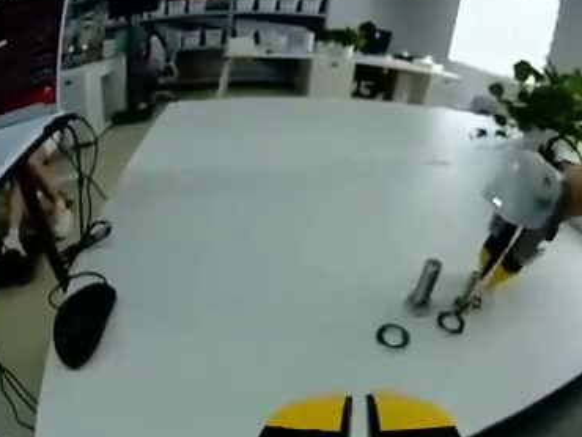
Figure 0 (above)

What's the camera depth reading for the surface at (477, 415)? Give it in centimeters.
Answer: 23.8 cm.
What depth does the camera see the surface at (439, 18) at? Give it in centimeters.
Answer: It's roughly 388.9 cm from the lens.
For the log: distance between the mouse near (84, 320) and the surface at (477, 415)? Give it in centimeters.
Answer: I'd say 41.7 cm.
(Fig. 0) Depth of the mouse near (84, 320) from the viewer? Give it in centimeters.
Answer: 30.4 cm.
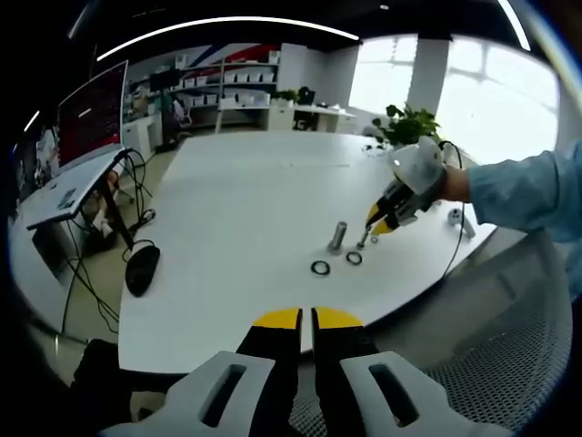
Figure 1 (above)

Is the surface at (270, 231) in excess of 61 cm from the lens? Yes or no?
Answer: no
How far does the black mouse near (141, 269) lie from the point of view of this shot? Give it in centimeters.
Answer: Roughly 25.4 cm from the viewpoint.
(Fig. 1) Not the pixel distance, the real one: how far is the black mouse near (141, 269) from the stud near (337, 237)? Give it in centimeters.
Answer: I'd say 38.1 cm.
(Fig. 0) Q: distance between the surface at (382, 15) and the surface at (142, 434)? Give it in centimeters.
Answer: Roughly 588.6 cm.
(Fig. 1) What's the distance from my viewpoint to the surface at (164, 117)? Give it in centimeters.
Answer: It's 274.9 cm away.
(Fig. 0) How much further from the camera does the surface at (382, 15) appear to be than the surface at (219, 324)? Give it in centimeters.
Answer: Just about 430.1 cm.
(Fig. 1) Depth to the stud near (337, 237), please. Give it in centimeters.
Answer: It's 35.8 cm away.
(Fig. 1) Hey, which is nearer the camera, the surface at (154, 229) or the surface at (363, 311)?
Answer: That's the surface at (363, 311).
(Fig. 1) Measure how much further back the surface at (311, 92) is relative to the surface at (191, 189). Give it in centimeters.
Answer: I'd say 236.7 cm.
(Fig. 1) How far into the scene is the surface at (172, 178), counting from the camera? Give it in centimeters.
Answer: It's roughly 56.0 cm from the lens.
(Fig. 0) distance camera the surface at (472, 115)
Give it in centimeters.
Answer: Close to 130.8 cm.
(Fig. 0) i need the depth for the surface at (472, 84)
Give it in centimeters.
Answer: 339.3 cm, roughly.
